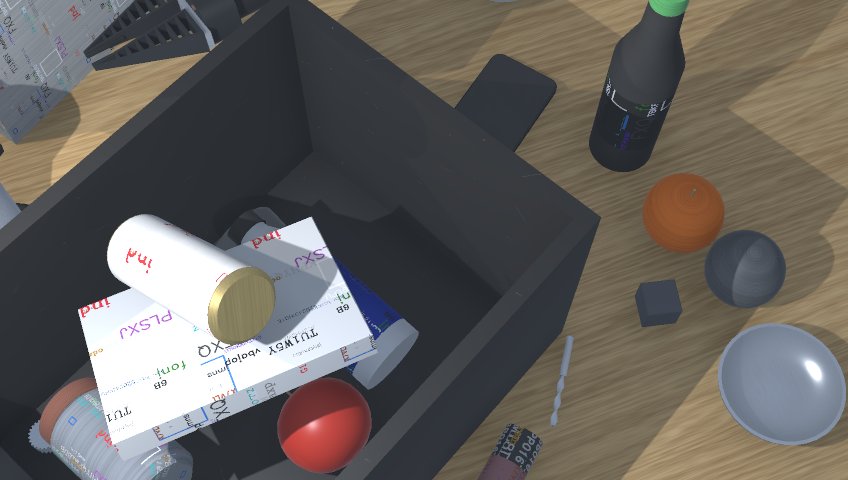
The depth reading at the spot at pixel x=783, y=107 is 103.2 centimetres.
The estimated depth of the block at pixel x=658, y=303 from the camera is 91.0 centimetres.
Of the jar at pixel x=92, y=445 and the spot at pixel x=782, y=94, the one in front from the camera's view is the jar at pixel x=92, y=445.
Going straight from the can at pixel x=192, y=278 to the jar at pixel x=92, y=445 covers 18.4 centimetres.
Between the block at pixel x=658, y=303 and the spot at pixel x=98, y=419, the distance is 46.3 centimetres.
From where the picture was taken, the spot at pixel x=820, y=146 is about 101.4 centimetres away.
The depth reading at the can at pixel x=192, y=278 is 68.8 centimetres.
